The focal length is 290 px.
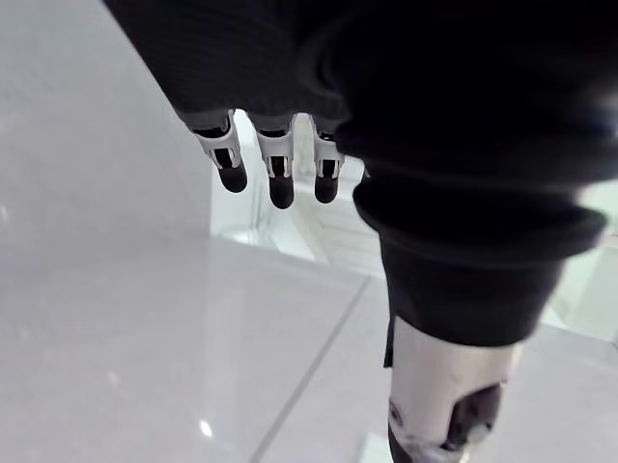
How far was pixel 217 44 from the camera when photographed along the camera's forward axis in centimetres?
5.4

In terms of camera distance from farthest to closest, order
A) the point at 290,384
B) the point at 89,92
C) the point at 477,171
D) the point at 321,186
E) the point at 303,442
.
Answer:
the point at 89,92, the point at 290,384, the point at 303,442, the point at 321,186, the point at 477,171

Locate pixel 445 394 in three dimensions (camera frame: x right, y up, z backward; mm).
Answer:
(29, -34, -66)

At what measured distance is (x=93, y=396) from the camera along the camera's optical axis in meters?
0.361

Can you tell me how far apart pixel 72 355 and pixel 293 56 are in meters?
0.525

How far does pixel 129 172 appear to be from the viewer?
2.074 ft

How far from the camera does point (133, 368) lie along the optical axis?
41.0 cm

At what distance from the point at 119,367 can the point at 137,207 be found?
1.287 feet

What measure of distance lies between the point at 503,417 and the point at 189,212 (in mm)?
807

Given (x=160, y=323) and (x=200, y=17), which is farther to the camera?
(x=160, y=323)

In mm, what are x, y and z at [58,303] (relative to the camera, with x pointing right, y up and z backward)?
(-431, -103, -490)

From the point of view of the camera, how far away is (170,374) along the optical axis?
1.357 feet

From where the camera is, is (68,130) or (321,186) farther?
(68,130)

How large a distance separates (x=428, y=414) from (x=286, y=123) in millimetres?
130

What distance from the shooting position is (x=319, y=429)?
1.234 feet

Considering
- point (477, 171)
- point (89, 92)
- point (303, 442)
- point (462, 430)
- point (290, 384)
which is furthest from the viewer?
point (89, 92)

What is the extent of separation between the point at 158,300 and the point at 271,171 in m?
0.494

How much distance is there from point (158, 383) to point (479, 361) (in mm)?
448

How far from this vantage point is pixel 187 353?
0.454 metres

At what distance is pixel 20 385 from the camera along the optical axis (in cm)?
35.1

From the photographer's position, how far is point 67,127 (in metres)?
0.516

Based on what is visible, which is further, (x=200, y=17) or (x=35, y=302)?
(x=35, y=302)

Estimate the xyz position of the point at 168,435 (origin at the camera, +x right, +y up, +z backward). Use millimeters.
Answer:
(-169, -222, -337)
